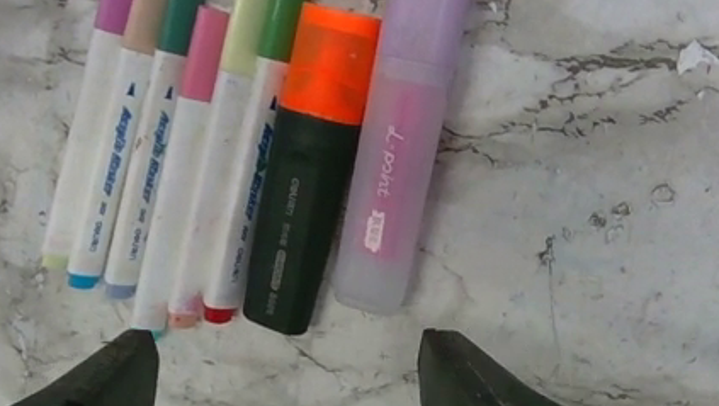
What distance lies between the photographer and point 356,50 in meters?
0.222

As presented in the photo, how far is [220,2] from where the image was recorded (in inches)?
9.91

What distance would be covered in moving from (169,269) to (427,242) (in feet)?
0.304

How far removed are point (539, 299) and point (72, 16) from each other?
0.195 meters

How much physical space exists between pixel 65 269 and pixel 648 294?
0.699 feet

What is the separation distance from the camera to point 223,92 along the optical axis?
0.792 feet

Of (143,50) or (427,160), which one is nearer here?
(427,160)

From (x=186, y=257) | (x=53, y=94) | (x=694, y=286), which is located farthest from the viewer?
(x=53, y=94)

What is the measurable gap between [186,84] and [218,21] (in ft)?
0.076

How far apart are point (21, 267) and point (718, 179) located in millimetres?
255

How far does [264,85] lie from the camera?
0.778 ft

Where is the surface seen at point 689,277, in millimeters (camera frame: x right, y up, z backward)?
(93, -21, -212)

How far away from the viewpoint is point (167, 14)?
0.247 metres

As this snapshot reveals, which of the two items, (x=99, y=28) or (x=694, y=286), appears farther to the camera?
(x=99, y=28)

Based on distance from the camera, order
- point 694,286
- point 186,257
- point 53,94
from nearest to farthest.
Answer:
point 694,286
point 186,257
point 53,94

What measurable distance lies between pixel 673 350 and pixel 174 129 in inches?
6.75

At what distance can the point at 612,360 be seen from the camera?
0.221 meters

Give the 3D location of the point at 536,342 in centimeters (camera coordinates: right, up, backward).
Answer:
(5.4, -4.3, -22.8)

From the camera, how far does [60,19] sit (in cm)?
27.4

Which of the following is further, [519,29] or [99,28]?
[99,28]

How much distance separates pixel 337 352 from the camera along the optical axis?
25.1cm

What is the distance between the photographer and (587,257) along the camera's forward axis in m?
0.220

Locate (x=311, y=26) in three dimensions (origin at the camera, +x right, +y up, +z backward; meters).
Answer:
(-0.015, 0.053, -0.226)
